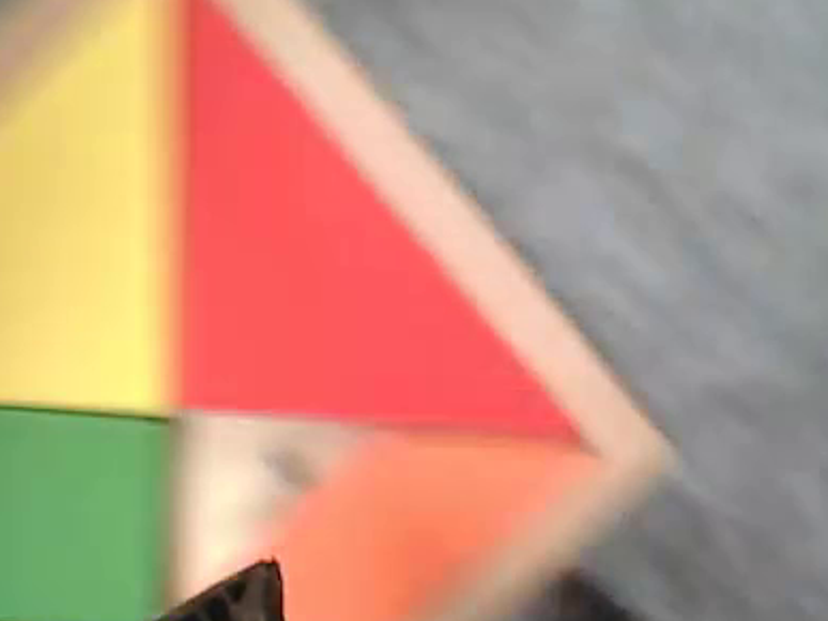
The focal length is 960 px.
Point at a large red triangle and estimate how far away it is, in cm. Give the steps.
Location: (319, 313)
Edges: (182, 379), (385, 205)
Span in pixels = sqrt((385 - 182)^2 + (379 - 205)^2) = 267 px
Actual span ≈ 4.4 cm
Distance = focal length * actual span / span in pixels = 960 * 4.4 / 267 = 15.8 cm
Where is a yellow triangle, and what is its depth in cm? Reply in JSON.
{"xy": [9, 283], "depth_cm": 15.3}
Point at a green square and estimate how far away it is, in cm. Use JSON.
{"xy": [52, 497], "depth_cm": 15.7}
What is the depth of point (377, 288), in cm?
16.0
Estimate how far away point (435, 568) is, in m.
0.17
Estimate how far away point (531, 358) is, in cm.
16.4
